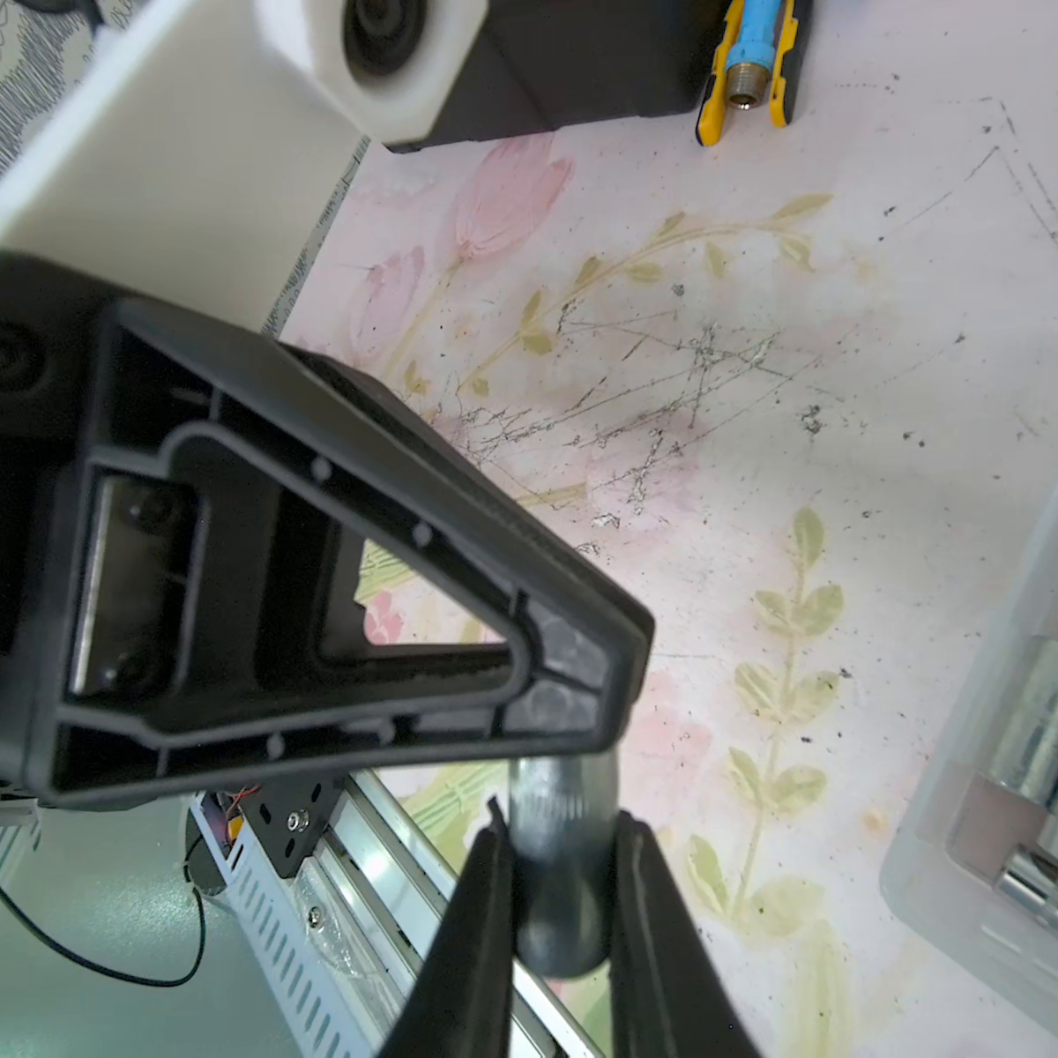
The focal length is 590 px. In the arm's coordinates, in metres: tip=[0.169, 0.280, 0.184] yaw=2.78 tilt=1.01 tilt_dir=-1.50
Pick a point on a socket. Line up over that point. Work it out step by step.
Socket: at (561, 870)
Going straight down, the gripper lands at: (559, 855)
Offset right in the image ≈ 0.008 m
Offset up in the image ≈ -0.001 m
Image right, in the arm's axes = (cos(yaw), sin(yaw)) = (cos(2.78), sin(2.78)) = (-0.935, 0.354)
Image up, in the arm's axes = (-sin(yaw), cos(yaw)) = (-0.354, -0.935)
Move = offset right * image right + offset up * image up = 0.008 * (-0.935, 0.354) + (-0.001) * (-0.354, -0.935) = (-0.007, 0.004) m
Goal = tip + move = (0.169, 0.280) + (-0.007, 0.004) = (0.162, 0.284) m
Length of the move = sqrt((-0.007)^2 + 0.004^2) = 0.008 m
Lined up before moving (within 0.02 m)? 0.008 < 0.02, so yes
